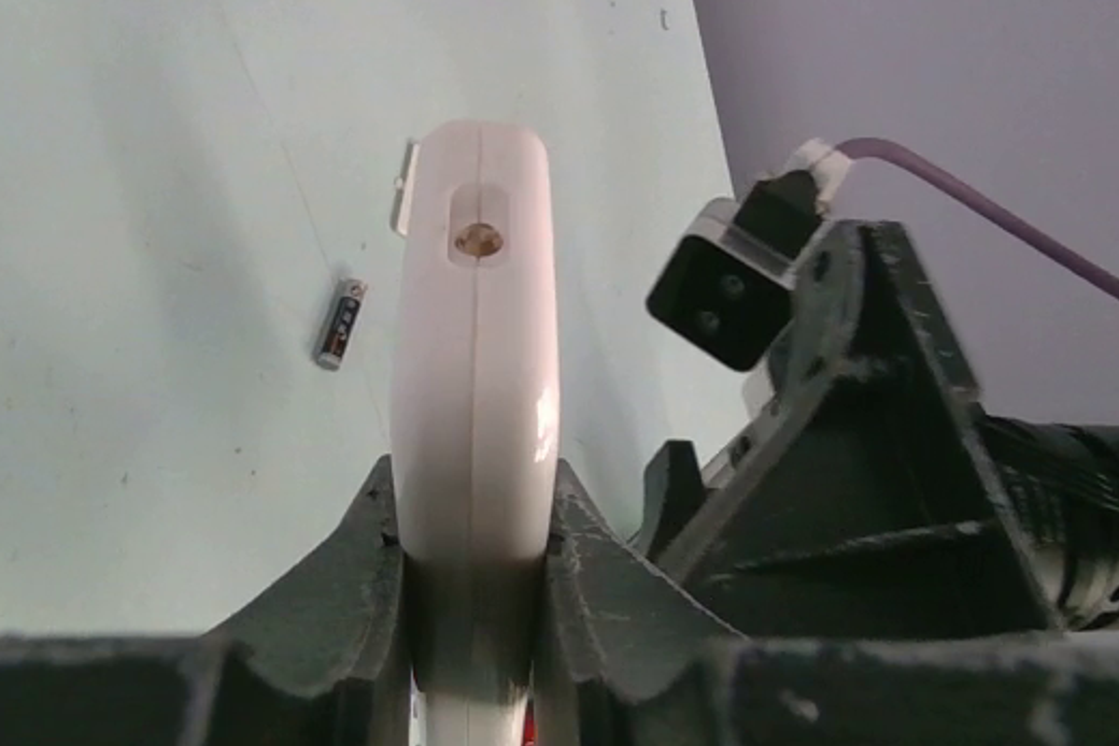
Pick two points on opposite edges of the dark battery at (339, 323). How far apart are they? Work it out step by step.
True span ≈ 4.3 cm
Edges: (325, 368), (354, 280)
Apparent span = √((354 − 325)² + (368 − 280)²) = 93 px
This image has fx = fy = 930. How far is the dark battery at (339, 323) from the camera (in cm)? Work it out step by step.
Depth = focal length × true span / apparent span = 930 × 4.3 / 93 = 43.0 cm
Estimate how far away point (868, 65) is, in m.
0.70
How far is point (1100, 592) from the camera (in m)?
0.22
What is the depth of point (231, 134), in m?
0.38
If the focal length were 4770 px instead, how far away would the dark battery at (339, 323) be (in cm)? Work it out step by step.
Depth = focal length × true span / apparent span = 4770 × 4.3 / 93 = 220.5 cm
